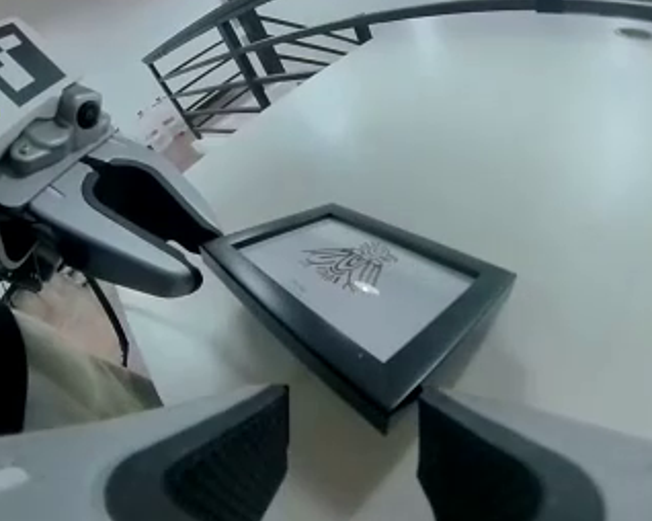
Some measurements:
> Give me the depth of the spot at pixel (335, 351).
Approximately 0.116 m
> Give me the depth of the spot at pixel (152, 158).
Approximately 0.211 m
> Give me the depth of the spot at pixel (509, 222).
Approximately 0.183 m
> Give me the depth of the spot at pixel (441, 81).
Approximately 0.339 m
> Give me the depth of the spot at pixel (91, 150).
Approximately 0.179 m
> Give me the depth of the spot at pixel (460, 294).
Approximately 0.127 m
